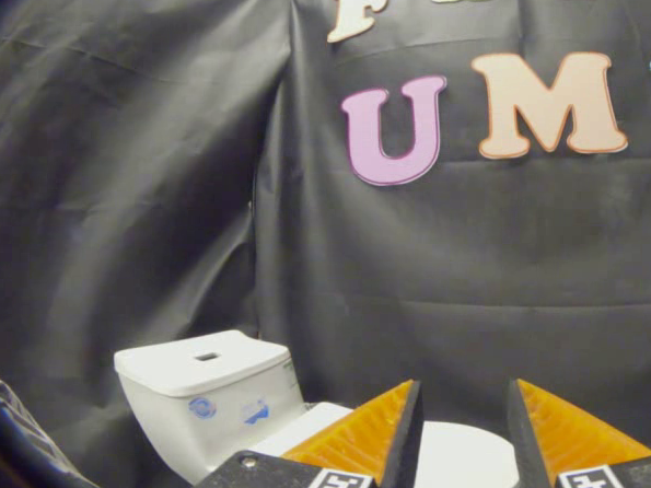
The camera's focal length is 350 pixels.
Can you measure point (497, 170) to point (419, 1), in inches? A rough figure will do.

~25 inches

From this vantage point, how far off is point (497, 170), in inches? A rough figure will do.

~26 inches

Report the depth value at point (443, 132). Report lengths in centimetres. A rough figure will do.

~71 centimetres

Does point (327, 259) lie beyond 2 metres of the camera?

No

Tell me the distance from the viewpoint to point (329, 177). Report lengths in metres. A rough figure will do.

~0.86 metres

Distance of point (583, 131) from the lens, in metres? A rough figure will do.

~0.56 metres

